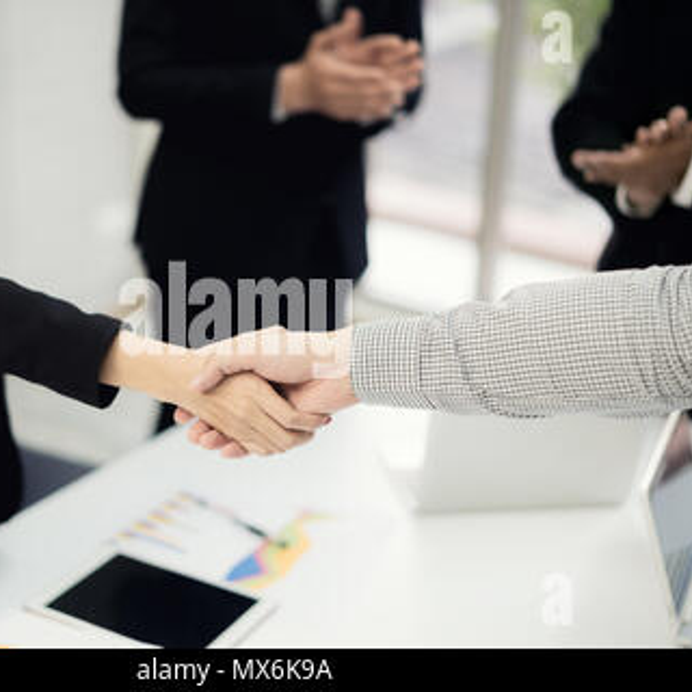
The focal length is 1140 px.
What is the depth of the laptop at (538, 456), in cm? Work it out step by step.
Opposite edges: (381, 457), (648, 466)
Real span ≈ 37.5 cm
Span in the image = √((648 − 381)² + (466 − 457)²) = 267 px
Depth = focal length × real span ÷ span in the image = 1140 × 37.5 ÷ 267 = 160.1 cm
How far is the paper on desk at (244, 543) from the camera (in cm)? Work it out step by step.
Opposite edges: (112, 544), (355, 532)
Real span ≈ 32.6 cm
Span in the image = √((355 − 112)² + (544 − 532)²) = 243 px
Depth = focal length × real span ÷ span in the image = 1140 × 32.6 ÷ 243 = 152.9 cm
